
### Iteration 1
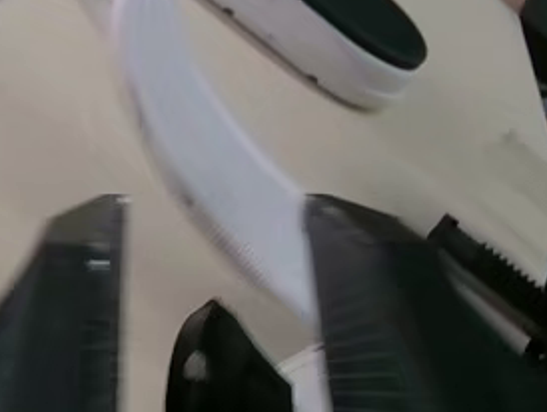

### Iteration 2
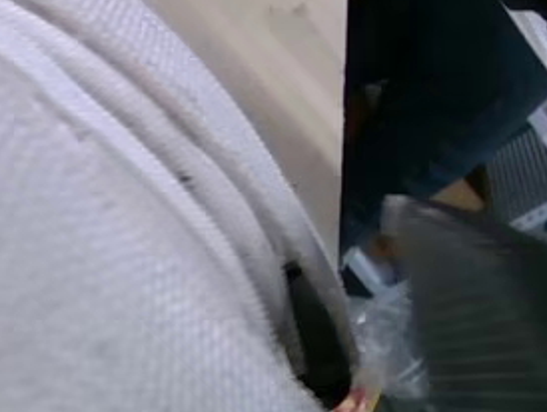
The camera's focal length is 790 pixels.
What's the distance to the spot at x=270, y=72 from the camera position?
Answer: Approx. 334mm
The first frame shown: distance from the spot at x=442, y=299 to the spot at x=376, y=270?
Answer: Approx. 7mm
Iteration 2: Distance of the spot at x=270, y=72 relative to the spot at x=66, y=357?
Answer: Approx. 270mm
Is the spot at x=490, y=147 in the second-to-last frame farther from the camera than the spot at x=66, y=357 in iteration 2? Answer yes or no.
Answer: Yes
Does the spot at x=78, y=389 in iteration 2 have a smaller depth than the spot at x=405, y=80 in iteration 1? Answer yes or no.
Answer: Yes
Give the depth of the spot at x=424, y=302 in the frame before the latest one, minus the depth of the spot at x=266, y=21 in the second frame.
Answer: -290mm
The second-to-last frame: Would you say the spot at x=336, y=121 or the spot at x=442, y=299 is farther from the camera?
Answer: The spot at x=336, y=121
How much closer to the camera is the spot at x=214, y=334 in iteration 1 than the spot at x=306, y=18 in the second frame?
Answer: 340mm
